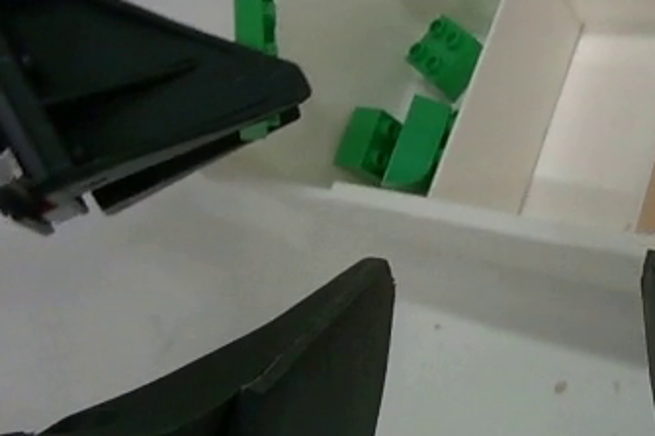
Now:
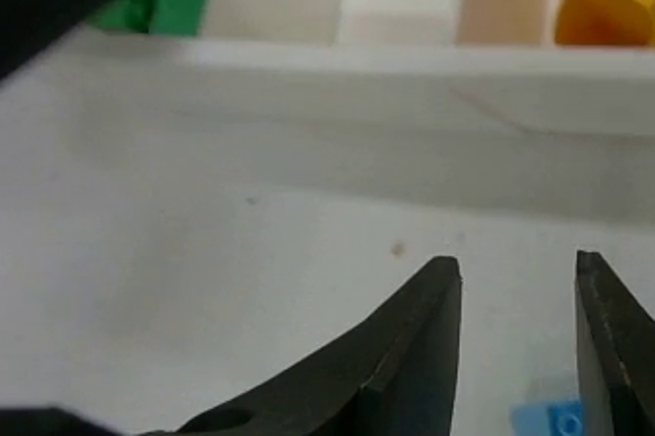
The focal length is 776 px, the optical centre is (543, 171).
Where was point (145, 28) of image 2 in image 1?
[380, 178]
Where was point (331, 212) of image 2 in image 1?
[505, 346]
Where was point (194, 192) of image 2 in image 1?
hidden
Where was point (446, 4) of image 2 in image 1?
[625, 181]
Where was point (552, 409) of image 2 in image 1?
out of view
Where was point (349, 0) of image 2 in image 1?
[542, 168]
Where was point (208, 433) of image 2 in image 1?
on the gripper
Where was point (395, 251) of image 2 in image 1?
[557, 388]
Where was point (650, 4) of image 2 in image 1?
out of view
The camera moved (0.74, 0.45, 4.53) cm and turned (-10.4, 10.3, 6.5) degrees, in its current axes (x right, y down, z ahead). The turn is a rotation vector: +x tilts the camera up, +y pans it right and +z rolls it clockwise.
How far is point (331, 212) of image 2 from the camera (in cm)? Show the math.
Match in image 1: (505, 346)
Lens distortion: small
With the camera's turn undone = (505, 346) rotated by (10.4, -10.3, -6.5) degrees = (377, 216)
Disparity in x = 377 - 331 = 46 px
Pixels from centre = 377 - 543 = -166 px
Depth = (focal length · move right - pixels from centre · move ahead) / disparity = (776 · 0.74 - (-166) · 4.53) / 46 = (574.24 - (-751.98)) / 46 = 1326.22 / 46 = 28.8 cm
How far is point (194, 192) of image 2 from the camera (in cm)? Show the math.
Match in image 1: hidden, so can't triangulate
Depth by eye ≈ 31.1 cm
